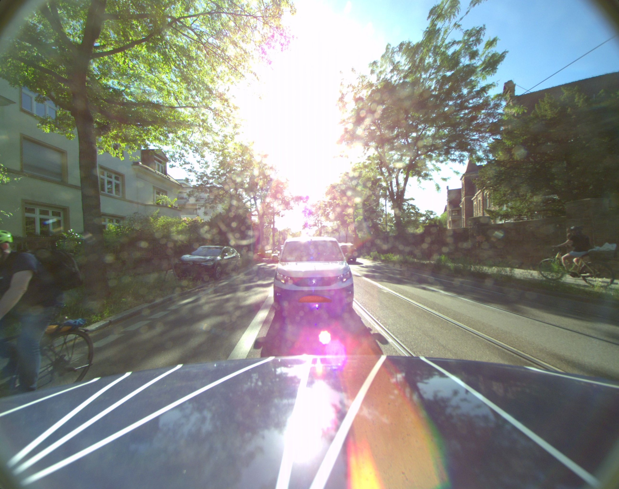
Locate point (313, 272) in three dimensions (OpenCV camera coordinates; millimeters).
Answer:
(58, 557, 4668)

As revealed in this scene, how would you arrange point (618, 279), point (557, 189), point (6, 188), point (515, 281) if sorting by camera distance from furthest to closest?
point (557, 189)
point (6, 188)
point (515, 281)
point (618, 279)

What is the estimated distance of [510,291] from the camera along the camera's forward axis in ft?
23.2

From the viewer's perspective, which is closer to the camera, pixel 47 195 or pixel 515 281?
pixel 515 281

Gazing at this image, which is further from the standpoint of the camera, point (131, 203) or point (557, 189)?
point (131, 203)

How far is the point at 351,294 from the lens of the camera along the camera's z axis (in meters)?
4.54

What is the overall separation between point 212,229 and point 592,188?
3169 cm

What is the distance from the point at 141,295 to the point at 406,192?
1506 cm

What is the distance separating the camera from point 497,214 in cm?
1749

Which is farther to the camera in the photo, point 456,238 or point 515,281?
point 456,238

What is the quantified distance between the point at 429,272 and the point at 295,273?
941 cm

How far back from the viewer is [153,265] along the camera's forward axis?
12.0 m

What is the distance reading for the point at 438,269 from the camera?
434 inches

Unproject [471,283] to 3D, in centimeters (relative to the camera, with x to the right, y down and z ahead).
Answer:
(637, 144, 859)

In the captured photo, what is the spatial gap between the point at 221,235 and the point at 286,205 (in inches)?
582

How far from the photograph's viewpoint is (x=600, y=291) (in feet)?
18.2

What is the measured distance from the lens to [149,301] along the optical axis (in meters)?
6.10

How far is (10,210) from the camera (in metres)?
10.00

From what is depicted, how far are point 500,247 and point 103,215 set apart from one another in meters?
24.2

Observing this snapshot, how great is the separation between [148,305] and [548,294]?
11.3m

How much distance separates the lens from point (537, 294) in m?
6.30

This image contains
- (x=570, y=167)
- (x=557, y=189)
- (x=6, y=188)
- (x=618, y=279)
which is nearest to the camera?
(x=618, y=279)

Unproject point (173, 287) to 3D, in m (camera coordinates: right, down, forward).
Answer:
(-4.88, 1.43, 7.73)
